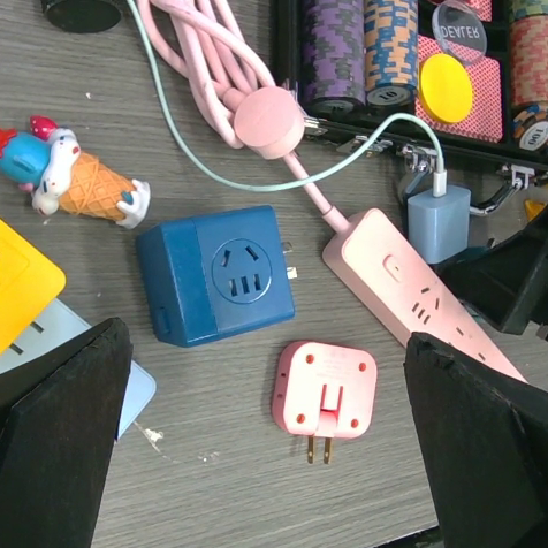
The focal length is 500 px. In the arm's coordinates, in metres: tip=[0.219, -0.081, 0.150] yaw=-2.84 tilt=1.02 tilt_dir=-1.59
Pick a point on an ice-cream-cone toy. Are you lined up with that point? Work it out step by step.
Ice-cream-cone toy: at (63, 174)
Spot straight below the gripper: (185, 329)
Error right in the image ≈ -0.052 m
Error up in the image ≈ 0.069 m
Image right, in the arm's axes = (cos(yaw), sin(yaw)) = (cos(-2.84), sin(-2.84)) = (-0.955, -0.297)
Image up, in the arm's axes = (-sin(yaw), cos(yaw)) = (0.297, -0.955)
Move = error right × image right + error up × image up = -0.052 × (-0.955, -0.297) + 0.069 × (0.297, -0.955) = (0.070, -0.050) m
Target = tip + move = (0.219, -0.081) + (0.070, -0.050) = (0.289, -0.131) m
Distance to move = √(0.070² + (-0.050)²) = 0.086 m
Lined up (within 0.02 m)? 0.086 ≥ 0.02, so no
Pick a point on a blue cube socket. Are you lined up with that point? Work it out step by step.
Blue cube socket: at (212, 258)
Spot straight below the gripper: (185, 329)
Error right in the image ≈ 0.012 m
Error up in the image ≈ 0.033 m
Image right, in the arm's axes = (cos(yaw), sin(yaw)) = (cos(-2.84), sin(-2.84)) = (-0.955, -0.297)
Image up, in the arm's axes = (-sin(yaw), cos(yaw)) = (0.297, -0.955)
Move = error right × image right + error up × image up = 0.012 × (-0.955, -0.297) + 0.033 × (0.297, -0.955) = (-0.002, -0.035) m
Target = tip + move = (0.219, -0.081) + (-0.002, -0.035) = (0.217, -0.116) m
Distance to move = √((-0.002)² + (-0.035)²) = 0.035 m
Lined up (within 0.02 m)? 0.035 ≥ 0.02, so no
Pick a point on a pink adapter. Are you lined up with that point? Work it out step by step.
Pink adapter: at (327, 373)
Spot straight below the gripper: (185, 329)
Error right in the image ≈ 0.103 m
Error up in the image ≈ -0.030 m
Image right, in the arm's axes = (cos(yaw), sin(yaw)) = (cos(-2.84), sin(-2.84)) = (-0.955, -0.297)
Image up, in the arm's axes = (-sin(yaw), cos(yaw)) = (0.297, -0.955)
Move = error right × image right + error up × image up = 0.103 × (-0.955, -0.297) + (-0.030) × (0.297, -0.955) = (-0.107, -0.002) m
Target = tip + move = (0.219, -0.081) + (-0.107, -0.002) = (0.112, -0.083) m
Distance to move = √((-0.107)² + (-0.002)²) = 0.107 m
Lined up (within 0.02 m)? 0.107 ≥ 0.02, so no
